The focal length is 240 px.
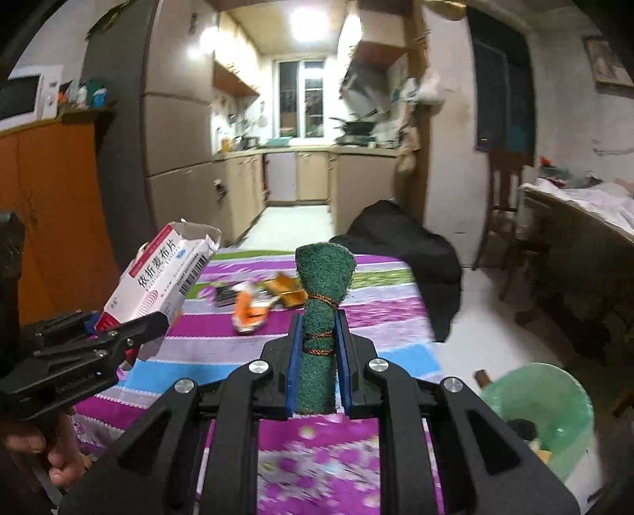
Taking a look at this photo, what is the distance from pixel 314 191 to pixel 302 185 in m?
0.185

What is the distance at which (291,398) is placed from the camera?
6.9cm

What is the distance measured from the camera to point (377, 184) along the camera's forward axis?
1.666 metres

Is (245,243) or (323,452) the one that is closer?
(323,452)

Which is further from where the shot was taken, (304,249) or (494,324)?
(494,324)

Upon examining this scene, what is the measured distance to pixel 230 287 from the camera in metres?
0.457

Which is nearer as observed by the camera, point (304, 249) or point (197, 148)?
point (304, 249)

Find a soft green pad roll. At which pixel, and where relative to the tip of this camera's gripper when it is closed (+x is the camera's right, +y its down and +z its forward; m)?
(321, 317), offset (-0.001, -0.010, -0.017)

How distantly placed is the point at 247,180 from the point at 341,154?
1.025 meters

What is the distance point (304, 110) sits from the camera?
10.260ft

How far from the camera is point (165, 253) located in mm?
181

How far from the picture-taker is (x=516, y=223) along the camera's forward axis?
0.922 m

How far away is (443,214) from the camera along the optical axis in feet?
4.797

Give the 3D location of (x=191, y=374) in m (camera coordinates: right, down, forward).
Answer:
(-0.182, 0.160, 0.284)

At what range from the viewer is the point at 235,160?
177.3cm

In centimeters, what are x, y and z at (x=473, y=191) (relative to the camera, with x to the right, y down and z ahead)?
(105.1, -48.6, 138.5)

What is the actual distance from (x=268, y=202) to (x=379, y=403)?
3.381 metres

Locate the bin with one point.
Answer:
(543,400)

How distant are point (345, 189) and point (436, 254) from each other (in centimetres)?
82.2
